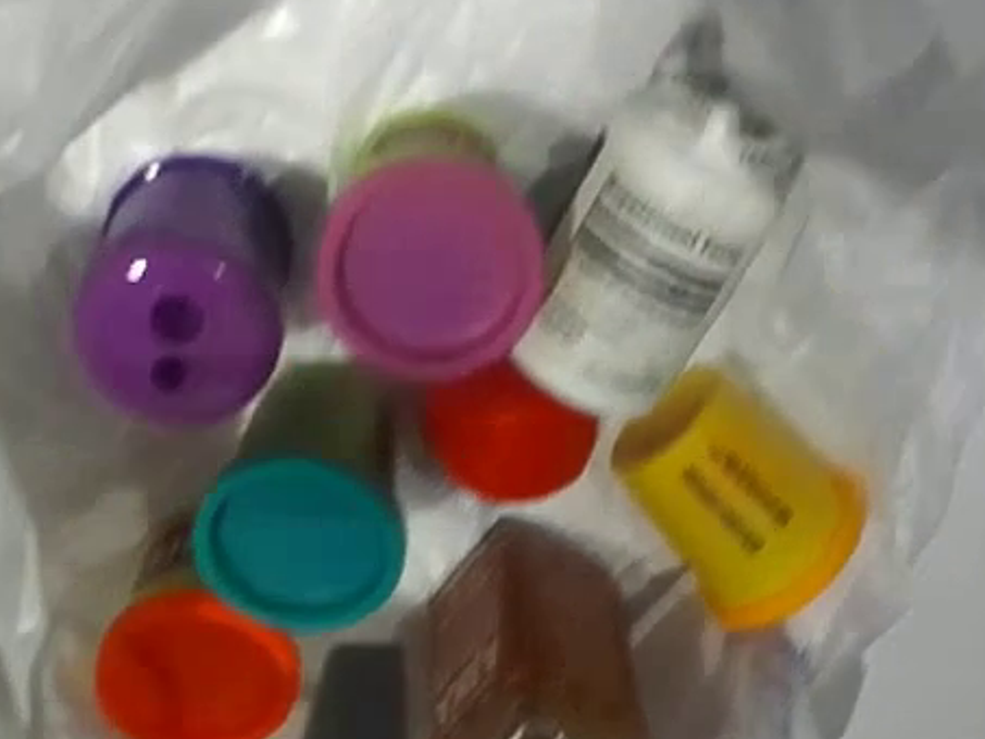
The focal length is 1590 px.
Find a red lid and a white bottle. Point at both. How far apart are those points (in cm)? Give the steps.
Red lid: pixel (509, 431), depth: about 39.4 cm
White bottle: pixel (655, 246), depth: about 36.2 cm
Difference in the image plane: about 5.3 cm
Depth difference = 39.4 - 36.2 = 3.2 cm
Total distance = sqrt(difference in the image plane^2 + depth difference^2) = sqrt(5.3^2 + 3.2^2) = 6.2 cm
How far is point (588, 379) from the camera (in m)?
0.379
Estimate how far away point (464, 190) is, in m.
0.345
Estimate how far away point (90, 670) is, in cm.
41.6
